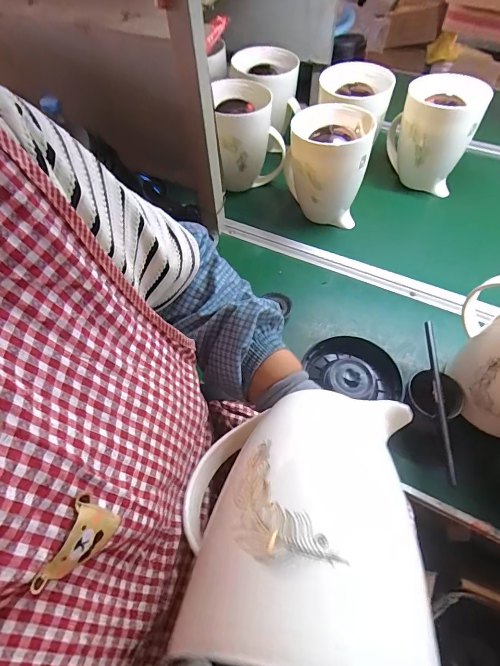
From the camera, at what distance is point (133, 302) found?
0.28m

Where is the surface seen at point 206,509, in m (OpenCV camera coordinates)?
(-0.040, 0.161, 0.338)

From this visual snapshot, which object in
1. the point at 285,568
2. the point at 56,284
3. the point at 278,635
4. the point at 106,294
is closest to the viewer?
the point at 278,635

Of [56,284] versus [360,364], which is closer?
[56,284]

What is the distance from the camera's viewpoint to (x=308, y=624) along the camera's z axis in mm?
172

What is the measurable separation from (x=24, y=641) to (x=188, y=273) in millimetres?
285

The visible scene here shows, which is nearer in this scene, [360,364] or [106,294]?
[106,294]

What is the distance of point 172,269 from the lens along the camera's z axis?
1.151 ft

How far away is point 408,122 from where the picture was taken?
69.9cm

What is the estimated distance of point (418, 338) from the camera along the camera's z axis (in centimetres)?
61.9

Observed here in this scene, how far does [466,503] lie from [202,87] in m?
0.73

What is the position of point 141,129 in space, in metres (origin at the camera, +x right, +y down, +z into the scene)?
(-0.203, -0.382, 0.694)

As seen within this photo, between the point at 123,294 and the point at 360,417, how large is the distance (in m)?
0.21

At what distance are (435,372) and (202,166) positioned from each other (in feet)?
1.74

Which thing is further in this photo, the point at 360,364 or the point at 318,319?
the point at 318,319

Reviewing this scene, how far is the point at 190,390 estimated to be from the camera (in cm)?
33.3

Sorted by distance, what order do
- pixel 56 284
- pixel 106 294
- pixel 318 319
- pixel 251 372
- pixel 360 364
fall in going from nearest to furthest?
pixel 56 284, pixel 106 294, pixel 251 372, pixel 360 364, pixel 318 319

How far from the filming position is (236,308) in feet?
1.21

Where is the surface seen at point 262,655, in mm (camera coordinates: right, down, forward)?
(5, 143, 164)

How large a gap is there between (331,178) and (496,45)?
51.40 inches

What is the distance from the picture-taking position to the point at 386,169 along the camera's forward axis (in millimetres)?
820

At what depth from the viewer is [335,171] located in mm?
662

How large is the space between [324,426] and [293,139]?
21.60 inches
